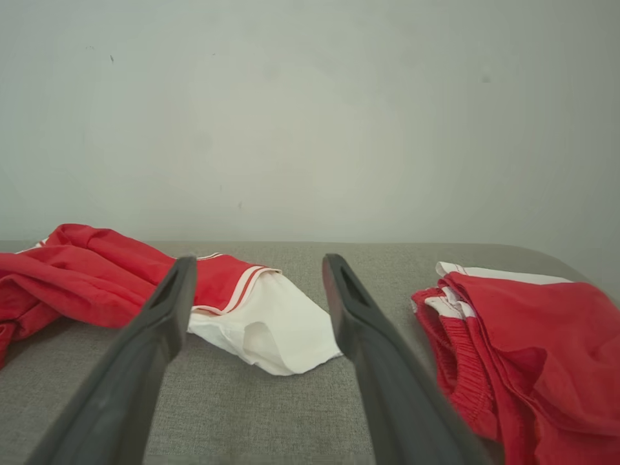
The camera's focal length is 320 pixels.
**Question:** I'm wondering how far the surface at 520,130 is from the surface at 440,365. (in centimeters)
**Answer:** 44.2

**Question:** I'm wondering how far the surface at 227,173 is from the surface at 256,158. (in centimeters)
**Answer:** 5.6

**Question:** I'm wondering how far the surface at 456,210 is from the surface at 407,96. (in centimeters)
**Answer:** 21.0

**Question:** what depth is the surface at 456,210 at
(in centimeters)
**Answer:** 56.9

